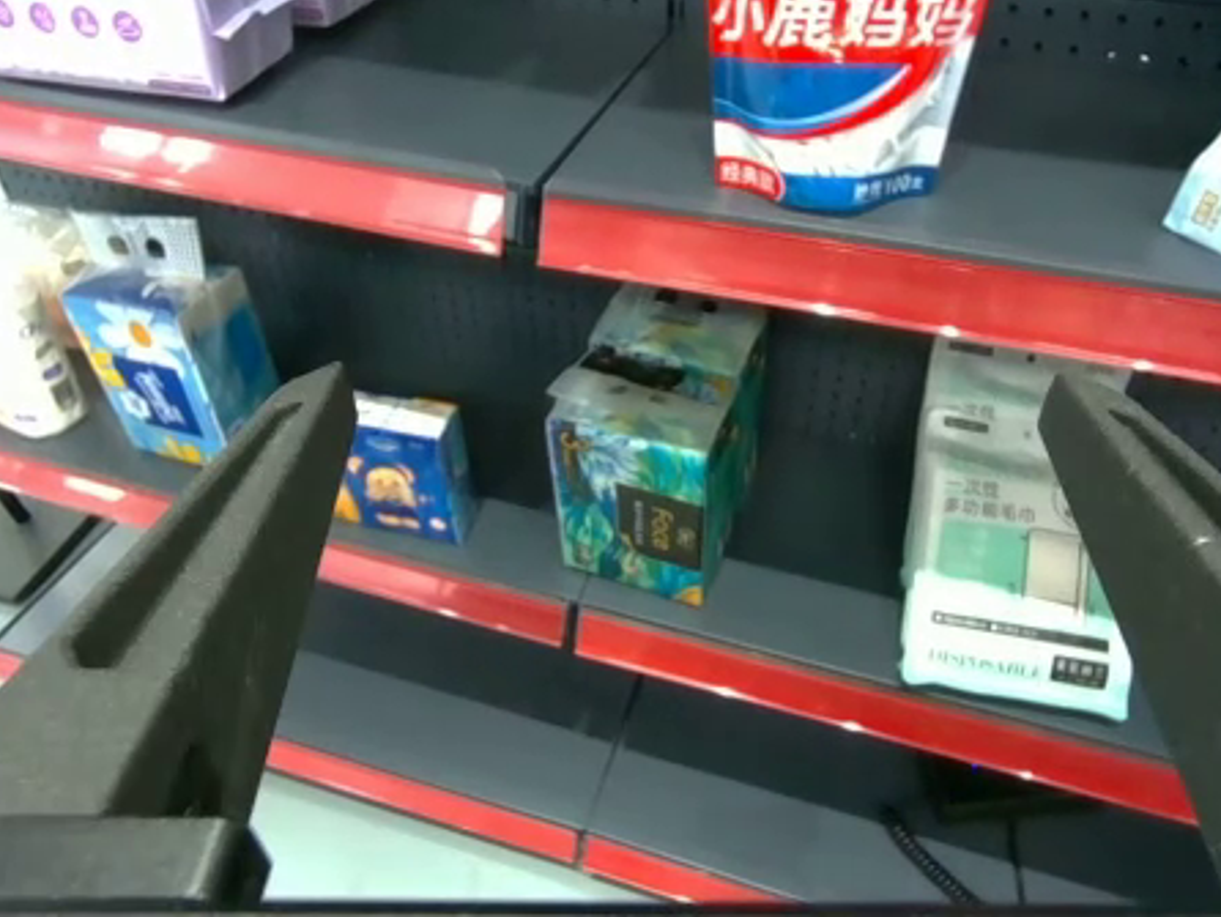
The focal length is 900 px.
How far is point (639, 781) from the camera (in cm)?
98.7
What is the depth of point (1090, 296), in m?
0.449
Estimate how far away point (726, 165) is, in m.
0.507
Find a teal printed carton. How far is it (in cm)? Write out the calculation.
Position in the image: (165, 329)
Edge pixels: (106, 387), (256, 321)
Size in pixels = sqrt((256 - 106)^2 + (387 - 321)^2) = 164 px
Real size ≈ 14.5 cm
Depth = focal length * real size / size in pixels = 900 * 14.5 / 164 = 79.6 cm
